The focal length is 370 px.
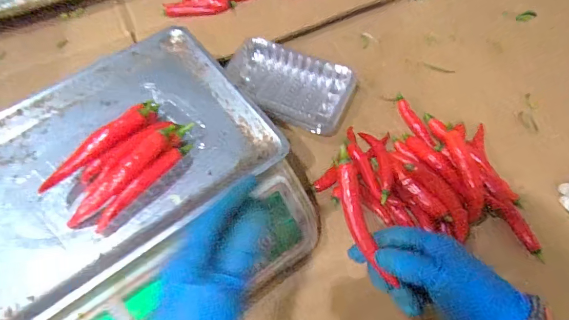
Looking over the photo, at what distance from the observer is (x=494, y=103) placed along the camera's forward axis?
545 mm

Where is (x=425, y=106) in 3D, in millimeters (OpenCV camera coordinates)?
(207, -79, 540)

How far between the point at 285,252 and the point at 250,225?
0.177 feet

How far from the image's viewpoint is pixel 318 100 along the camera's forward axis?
0.543 metres

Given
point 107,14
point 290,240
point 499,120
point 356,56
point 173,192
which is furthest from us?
point 107,14

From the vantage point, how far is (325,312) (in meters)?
0.416

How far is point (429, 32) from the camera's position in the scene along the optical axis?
0.609 m

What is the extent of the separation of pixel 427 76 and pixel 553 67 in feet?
0.628

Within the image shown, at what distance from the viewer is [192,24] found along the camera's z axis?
0.634m

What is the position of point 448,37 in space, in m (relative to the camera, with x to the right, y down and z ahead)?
(0.269, -0.200, 0.601)

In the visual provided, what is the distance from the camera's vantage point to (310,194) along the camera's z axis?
479 millimetres

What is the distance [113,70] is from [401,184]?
0.383 m

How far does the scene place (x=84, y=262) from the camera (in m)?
0.346

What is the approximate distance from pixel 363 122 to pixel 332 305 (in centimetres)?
26.4

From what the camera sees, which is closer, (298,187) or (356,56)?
(298,187)

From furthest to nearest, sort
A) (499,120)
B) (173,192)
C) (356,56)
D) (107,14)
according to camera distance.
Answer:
(107,14) → (356,56) → (499,120) → (173,192)

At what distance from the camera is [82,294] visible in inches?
13.02

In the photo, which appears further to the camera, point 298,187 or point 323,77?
point 323,77

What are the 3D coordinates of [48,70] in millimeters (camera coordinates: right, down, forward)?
(-374, -142, 584)

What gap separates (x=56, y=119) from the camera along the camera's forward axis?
1.391ft

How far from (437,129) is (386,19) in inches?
9.50

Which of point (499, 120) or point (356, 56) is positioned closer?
point (499, 120)

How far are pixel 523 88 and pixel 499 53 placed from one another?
0.077 m
